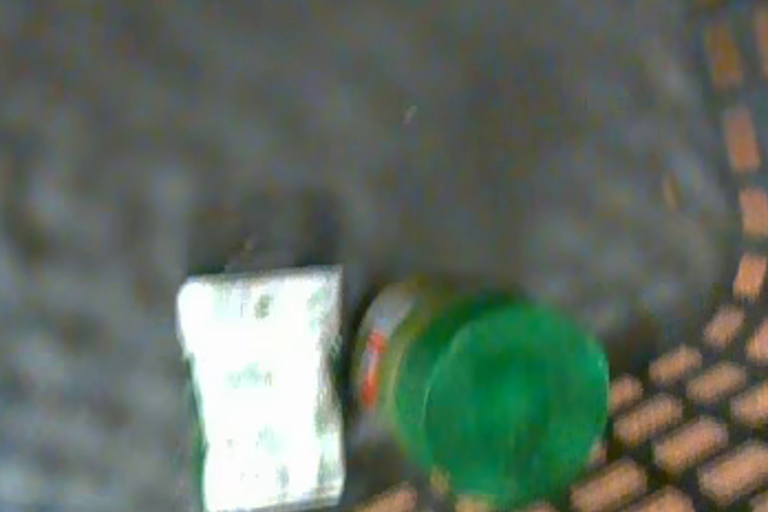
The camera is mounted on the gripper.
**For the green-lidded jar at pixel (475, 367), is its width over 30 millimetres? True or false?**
True.

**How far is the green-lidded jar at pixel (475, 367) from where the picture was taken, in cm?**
22.1 centimetres.

